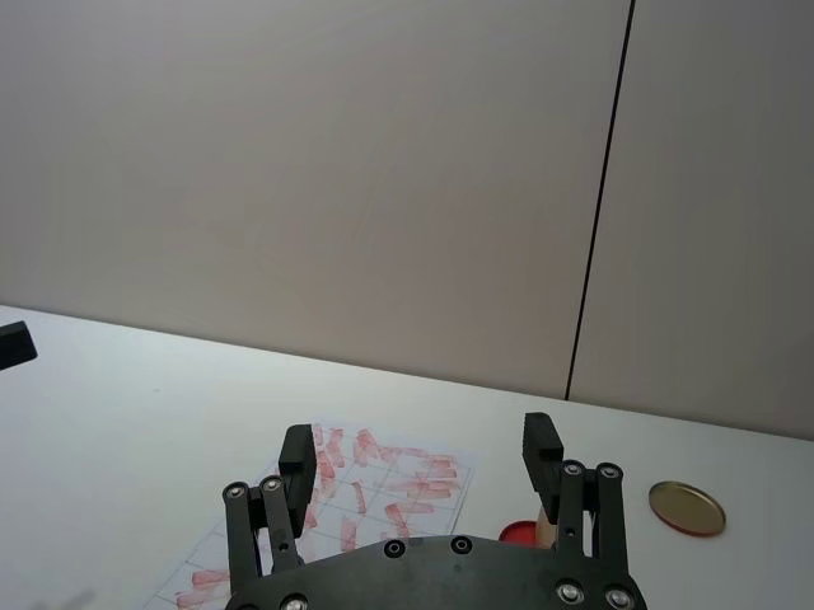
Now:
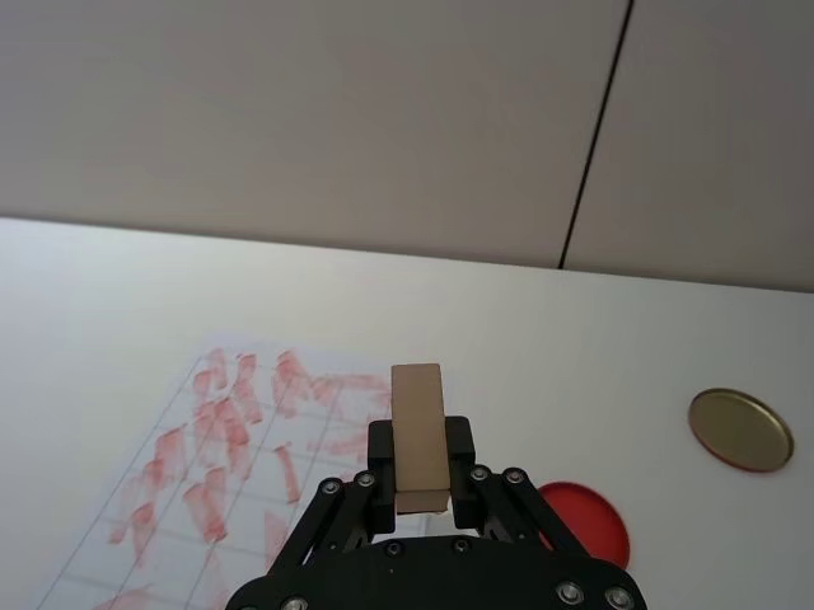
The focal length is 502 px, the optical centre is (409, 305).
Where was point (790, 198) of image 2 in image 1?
[724, 355]
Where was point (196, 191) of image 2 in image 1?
[312, 327]
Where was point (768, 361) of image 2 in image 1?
[718, 471]
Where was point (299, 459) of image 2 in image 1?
[367, 490]
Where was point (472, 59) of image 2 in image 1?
[500, 255]
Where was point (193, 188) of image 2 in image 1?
[311, 325]
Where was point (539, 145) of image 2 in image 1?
[544, 310]
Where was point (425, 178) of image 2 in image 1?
[468, 328]
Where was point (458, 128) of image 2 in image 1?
[490, 296]
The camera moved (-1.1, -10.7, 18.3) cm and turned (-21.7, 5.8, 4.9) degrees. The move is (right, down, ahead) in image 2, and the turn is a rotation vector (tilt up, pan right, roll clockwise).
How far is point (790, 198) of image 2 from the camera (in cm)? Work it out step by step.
Match in image 1: (724, 355)
Lens distortion: small
Corrected for the turn = (724, 355) rotated by (21.7, -5.8, -4.9) degrees = (664, 138)
Shift in x = 664 - 790 = -126 px
Pixels from centre = 664 - 409 = 255 px
Depth = (focal length · move right - pixels from centre · move ahead) / shift = (502 · (-1.1) - 255 · 18.3) / (-126) = (-552.2 - 4666.5) / (-126) = -5218.7 / (-126) = 41.4 cm
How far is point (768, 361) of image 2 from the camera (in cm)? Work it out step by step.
Match in image 1: (718, 471)
Lens distortion: small
Corrected for the turn = (718, 471) rotated by (21.7, -5.8, -4.9) degrees = (645, 250)
Shift in x = 645 - 768 = -123 px
Pixels from centre = 645 - 409 = 236 px
Depth = (focal length · move right - pixels from centre · move ahead) / shift = (502 · (-1.1) - 236 · 18.3) / (-123) = (-552.2 - 4318.8) / (-123) = -4871 / (-123) = 39.6 cm
